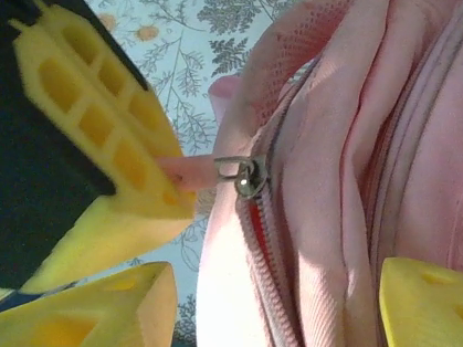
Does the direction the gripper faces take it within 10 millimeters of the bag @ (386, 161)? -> No
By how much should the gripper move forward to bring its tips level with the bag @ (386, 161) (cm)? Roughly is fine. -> 4
